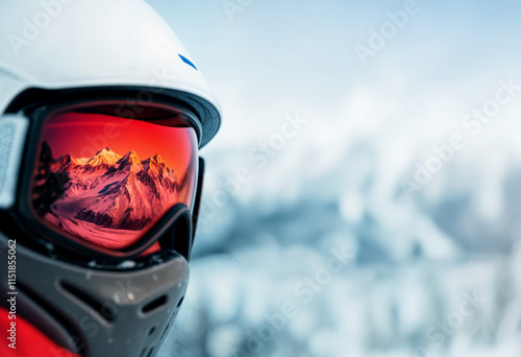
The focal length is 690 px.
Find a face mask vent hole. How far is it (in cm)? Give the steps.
Position in the image: (90, 302)
Edge pixels: (60, 282), (115, 317)
Size in the image = √((115 - 60)² + (317 - 282)²) = 65 px
True size ≈ 3.9 cm
Distance from the camera = focal length × true size / size in the image = 690 × 3.9 / 65 = 41.4 cm
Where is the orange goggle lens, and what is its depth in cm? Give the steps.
Position in the image: (113, 172)
Edge pixels: (31, 193), (196, 149)
Size in the image = √((196 - 31)² + (193 - 149)²) = 171 px
True size ≈ 12.2 cm
Distance from the camera = focal length × true size / size in the image = 690 × 12.2 / 171 = 49.2 cm
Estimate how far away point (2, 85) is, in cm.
41.1
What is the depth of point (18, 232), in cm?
40.8
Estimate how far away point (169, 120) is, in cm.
49.8
